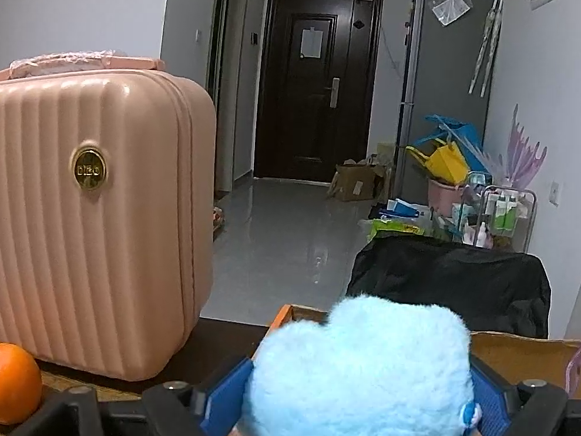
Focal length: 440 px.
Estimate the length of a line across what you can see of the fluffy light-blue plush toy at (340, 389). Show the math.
Physical size ≈ 6.8 cm
Edge pixels: (247, 388), (473, 392)
Apparent size = √((473 - 247)² + (392 - 388)²) = 226 px
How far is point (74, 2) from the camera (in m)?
1.980
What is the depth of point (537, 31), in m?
1.832
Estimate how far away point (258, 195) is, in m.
3.965
